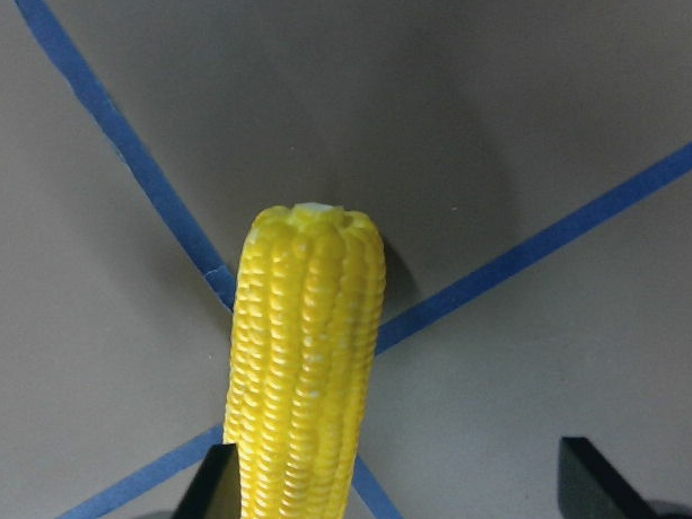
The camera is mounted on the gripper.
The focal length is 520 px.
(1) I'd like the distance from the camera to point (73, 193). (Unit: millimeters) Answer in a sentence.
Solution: The picture puts point (73, 193) at a depth of 195 millimetres.
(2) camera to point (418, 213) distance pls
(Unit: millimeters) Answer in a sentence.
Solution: The camera's distance to point (418, 213) comes out to 199 millimetres.
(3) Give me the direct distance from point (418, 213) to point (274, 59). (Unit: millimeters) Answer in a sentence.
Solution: Going straight from point (418, 213) to point (274, 59) covers 77 millimetres.
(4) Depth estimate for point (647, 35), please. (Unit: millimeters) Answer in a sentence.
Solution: From where the picture was taken, point (647, 35) is about 186 millimetres away.
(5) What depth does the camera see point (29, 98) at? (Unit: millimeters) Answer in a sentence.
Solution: Point (29, 98) lies at roughly 187 millimetres from the camera.
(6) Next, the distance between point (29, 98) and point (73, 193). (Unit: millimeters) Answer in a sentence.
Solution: Measured point to point, point (29, 98) and point (73, 193) are 36 millimetres apart.
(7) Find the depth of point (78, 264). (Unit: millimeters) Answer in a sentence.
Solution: Measured from the camera, point (78, 264) is 201 millimetres away.
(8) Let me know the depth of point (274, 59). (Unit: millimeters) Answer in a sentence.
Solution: The picture puts point (274, 59) at a depth of 186 millimetres.
